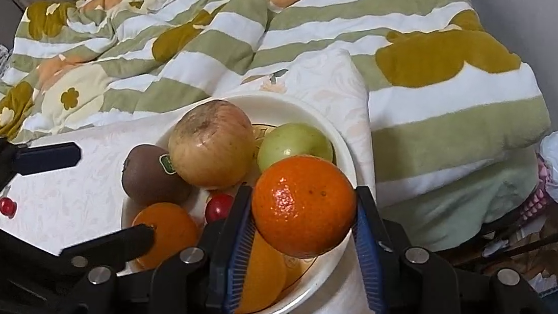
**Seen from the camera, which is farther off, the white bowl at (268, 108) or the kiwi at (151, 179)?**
The white bowl.

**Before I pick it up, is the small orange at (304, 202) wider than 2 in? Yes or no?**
No.

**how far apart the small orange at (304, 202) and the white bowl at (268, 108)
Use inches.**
Around 7.4 in.

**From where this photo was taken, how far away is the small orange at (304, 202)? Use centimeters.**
Around 9.7 cm.

